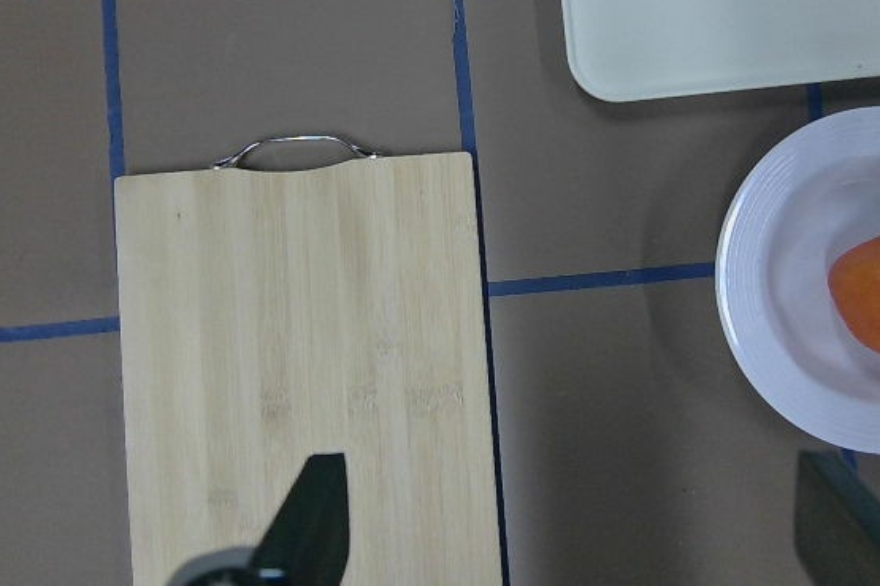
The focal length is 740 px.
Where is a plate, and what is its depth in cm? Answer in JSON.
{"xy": [861, 175], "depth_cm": 49.1}
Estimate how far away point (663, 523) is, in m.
0.50
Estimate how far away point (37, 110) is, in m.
0.51
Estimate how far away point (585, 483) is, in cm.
50.0
